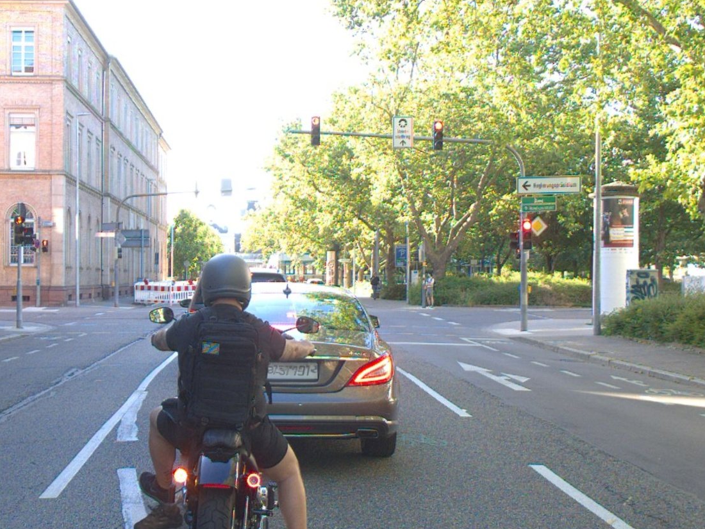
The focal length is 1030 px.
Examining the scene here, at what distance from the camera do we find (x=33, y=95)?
155 feet

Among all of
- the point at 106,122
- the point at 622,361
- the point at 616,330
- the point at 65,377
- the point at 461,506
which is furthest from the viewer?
the point at 106,122

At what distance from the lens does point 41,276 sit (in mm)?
47075

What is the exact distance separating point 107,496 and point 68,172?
44634 mm

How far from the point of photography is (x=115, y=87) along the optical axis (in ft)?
208

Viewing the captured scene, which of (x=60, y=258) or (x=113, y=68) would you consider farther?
(x=113, y=68)

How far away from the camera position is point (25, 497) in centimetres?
712

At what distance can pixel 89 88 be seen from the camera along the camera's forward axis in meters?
55.7

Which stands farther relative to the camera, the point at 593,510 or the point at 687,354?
the point at 687,354

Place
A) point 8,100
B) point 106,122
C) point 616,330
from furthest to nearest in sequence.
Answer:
point 106,122, point 8,100, point 616,330

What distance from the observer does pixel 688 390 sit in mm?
15452

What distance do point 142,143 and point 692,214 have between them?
194 ft

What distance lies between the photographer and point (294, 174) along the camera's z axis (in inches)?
3000

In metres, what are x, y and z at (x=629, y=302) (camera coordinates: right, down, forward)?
(7.27, 0.95, 27.89)

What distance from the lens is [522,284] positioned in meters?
51.4

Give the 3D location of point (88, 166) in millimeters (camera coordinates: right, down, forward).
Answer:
(-14036, -4963, 54140)

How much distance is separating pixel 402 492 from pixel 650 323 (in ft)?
57.8

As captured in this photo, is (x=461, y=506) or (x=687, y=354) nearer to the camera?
(x=461, y=506)

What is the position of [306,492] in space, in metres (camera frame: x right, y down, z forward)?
(-0.24, 1.11, 5.27)

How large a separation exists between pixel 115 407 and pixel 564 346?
13913 millimetres

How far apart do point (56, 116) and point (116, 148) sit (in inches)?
631

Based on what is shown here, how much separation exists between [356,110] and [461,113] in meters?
5.69

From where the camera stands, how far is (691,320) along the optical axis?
71.7ft
